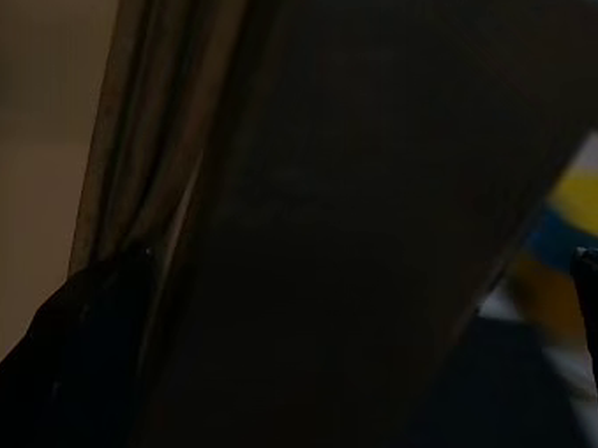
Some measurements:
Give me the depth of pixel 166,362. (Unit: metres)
0.104 metres from the camera.
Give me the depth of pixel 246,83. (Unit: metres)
0.080 metres from the camera.
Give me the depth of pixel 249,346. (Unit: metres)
0.103 metres from the camera.
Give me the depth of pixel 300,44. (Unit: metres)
0.077 metres from the camera.
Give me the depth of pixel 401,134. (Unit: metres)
0.086 metres from the camera.
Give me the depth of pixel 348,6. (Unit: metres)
0.076 metres from the camera.
